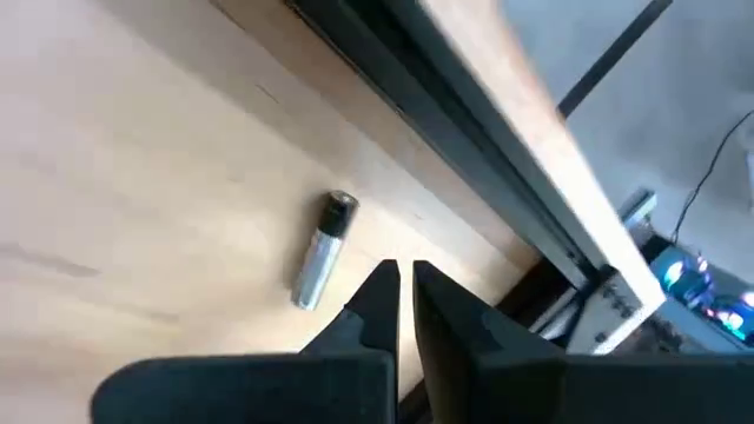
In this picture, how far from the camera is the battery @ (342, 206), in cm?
The battery @ (342, 206) sits about 12.6 cm away.
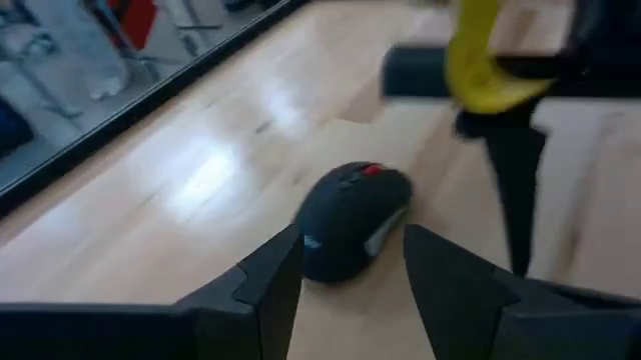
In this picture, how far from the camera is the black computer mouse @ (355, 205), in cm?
The black computer mouse @ (355, 205) sits about 20.6 cm away.
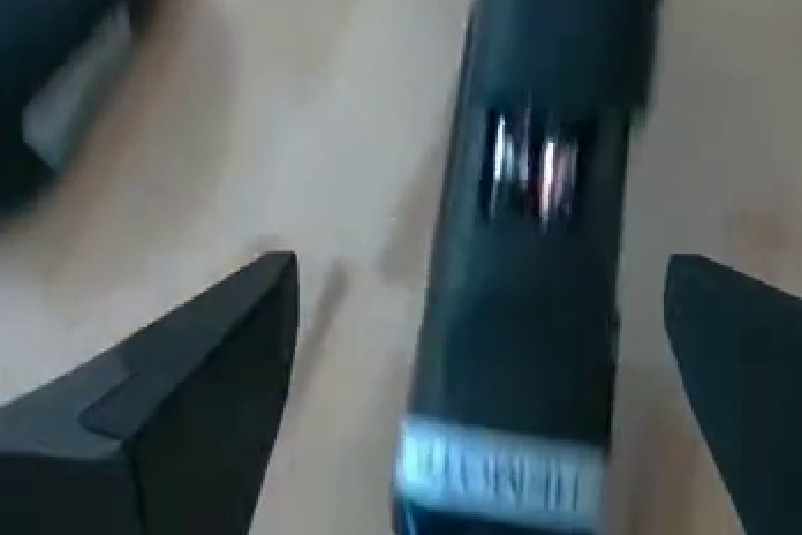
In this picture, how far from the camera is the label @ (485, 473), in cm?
The label @ (485, 473) sits about 14.5 cm away.
